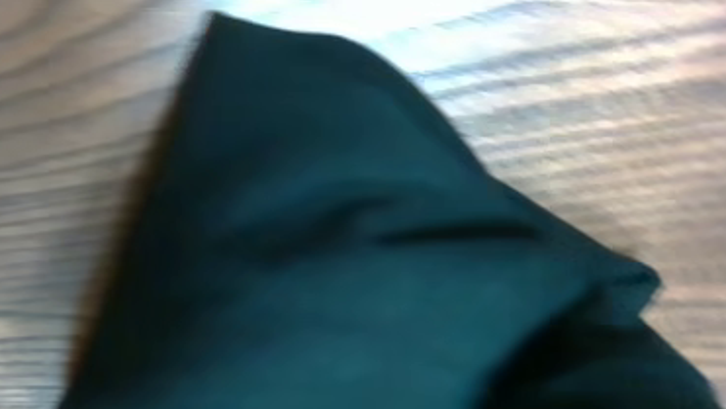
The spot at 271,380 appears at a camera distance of 24.3 centimetres.
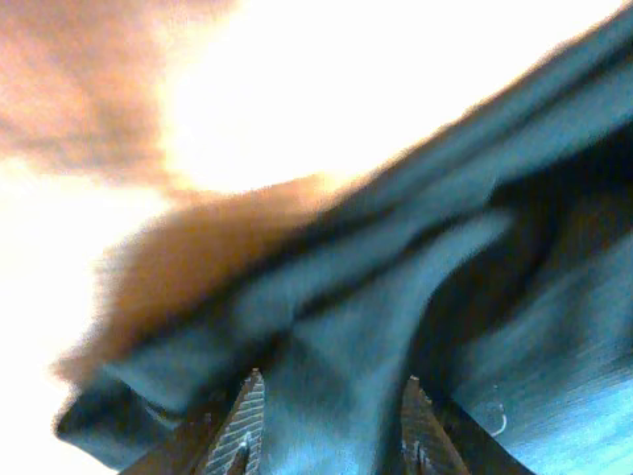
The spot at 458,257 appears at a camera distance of 13.2 centimetres.
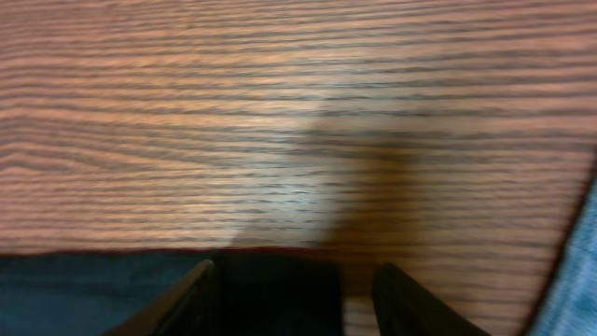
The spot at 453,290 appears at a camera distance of 9.7 centimetres.
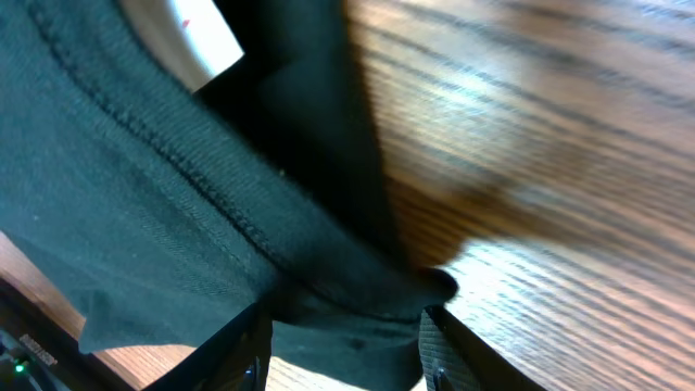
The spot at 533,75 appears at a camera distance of 8.9 centimetres.
